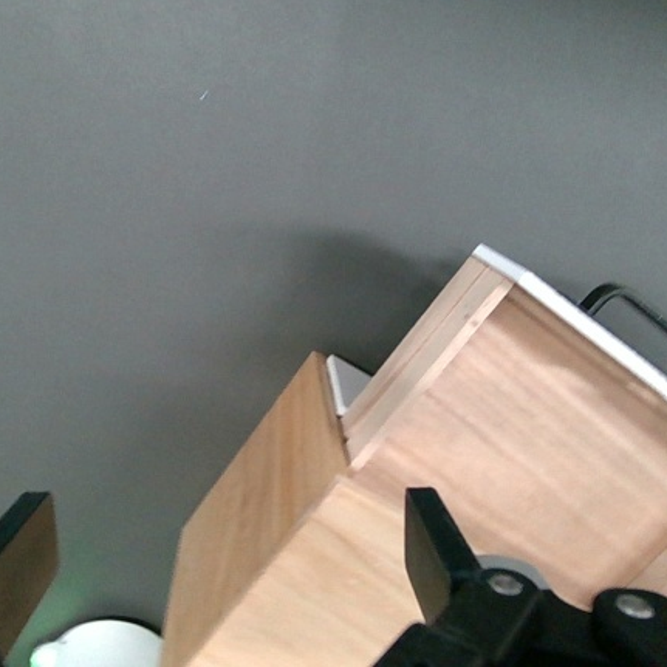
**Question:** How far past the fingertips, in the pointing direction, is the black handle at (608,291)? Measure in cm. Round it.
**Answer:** ~26 centimetres

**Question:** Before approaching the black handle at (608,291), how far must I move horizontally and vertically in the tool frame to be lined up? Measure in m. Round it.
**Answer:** 0.25 metres to the right, 0.05 metres up

